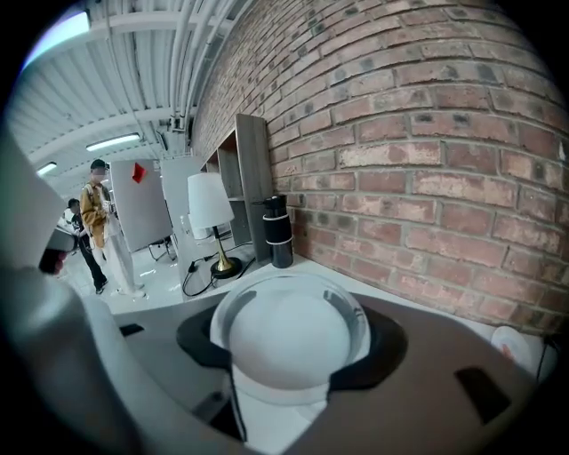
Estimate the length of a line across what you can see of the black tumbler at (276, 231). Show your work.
Physical size ≈ 8.2 cm
Endpoints: (266, 234), (291, 229)
Size in the image = sqrt((291 - 266)^2 + (234 - 229)^2) = 25 px
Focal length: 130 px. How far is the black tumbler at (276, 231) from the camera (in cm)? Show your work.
Distance from the camera = focal length * physical size / size in the image = 130 * 8.2 / 25 = 42.6 cm
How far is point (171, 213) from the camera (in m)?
1.190
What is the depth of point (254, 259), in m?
0.583
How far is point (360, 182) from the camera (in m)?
0.295
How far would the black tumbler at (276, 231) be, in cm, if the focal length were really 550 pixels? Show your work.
Distance from the camera = focal length * physical size / size in the image = 550 * 8.2 / 25 = 180.4 cm
